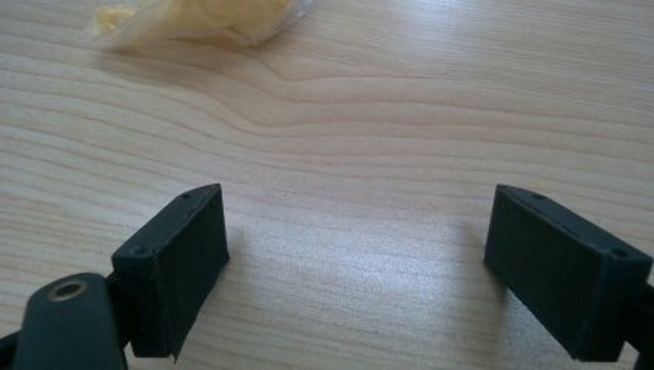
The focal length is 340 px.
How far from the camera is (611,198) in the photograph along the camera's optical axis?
114 mm

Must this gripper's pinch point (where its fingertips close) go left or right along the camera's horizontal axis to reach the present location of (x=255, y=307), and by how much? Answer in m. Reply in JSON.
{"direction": "left", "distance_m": 0.029}

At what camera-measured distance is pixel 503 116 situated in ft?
0.426

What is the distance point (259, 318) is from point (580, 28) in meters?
0.185

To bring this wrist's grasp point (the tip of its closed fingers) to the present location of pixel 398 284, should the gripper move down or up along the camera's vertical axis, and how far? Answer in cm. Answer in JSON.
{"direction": "down", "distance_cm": 2.3}

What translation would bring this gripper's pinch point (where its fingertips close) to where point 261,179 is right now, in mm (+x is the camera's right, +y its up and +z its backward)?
(-31, 8, -4)

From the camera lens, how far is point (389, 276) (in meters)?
0.101

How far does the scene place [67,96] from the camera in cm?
13.4

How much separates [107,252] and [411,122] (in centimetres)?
11.3

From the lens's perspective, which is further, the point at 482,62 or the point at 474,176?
the point at 482,62

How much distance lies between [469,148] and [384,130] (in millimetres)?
32

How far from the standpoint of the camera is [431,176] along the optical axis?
11.7cm

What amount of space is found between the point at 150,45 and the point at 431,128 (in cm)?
12.7

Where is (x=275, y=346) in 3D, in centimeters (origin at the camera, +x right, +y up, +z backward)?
(-1.4, -4.5, -9.2)

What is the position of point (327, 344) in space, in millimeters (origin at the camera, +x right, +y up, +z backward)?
(0, -44, -93)

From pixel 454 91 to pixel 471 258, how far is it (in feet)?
0.225

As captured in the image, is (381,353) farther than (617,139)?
No

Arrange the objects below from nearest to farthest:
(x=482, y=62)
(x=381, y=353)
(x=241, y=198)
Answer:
(x=381, y=353)
(x=241, y=198)
(x=482, y=62)

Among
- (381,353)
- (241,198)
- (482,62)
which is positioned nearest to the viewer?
(381,353)

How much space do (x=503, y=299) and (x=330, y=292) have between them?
5.1 cm

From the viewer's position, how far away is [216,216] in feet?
0.270

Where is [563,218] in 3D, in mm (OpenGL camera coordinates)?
(50, -7, -71)

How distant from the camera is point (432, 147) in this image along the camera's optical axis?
0.123m

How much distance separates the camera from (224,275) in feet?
0.332

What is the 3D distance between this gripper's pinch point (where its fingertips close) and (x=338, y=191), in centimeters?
0.6

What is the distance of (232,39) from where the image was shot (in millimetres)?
144

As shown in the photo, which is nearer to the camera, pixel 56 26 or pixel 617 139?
pixel 617 139
